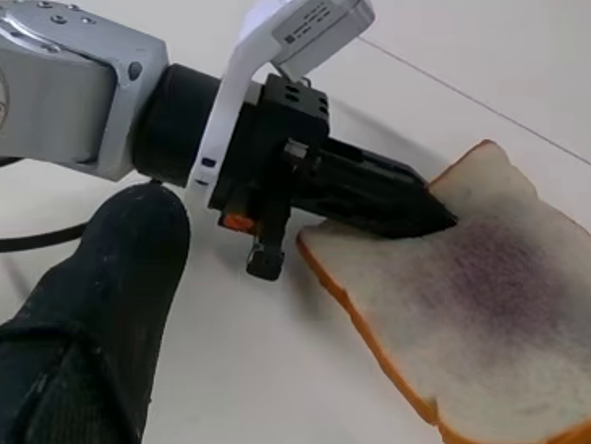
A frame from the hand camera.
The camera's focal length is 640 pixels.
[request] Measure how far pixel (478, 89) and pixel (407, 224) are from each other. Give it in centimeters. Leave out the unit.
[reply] 13.7
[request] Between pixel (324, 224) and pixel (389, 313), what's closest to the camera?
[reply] pixel (389, 313)
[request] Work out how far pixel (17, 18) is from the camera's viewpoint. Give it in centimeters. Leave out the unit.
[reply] 23.2
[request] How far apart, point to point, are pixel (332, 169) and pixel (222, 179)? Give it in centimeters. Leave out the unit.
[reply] 4.5
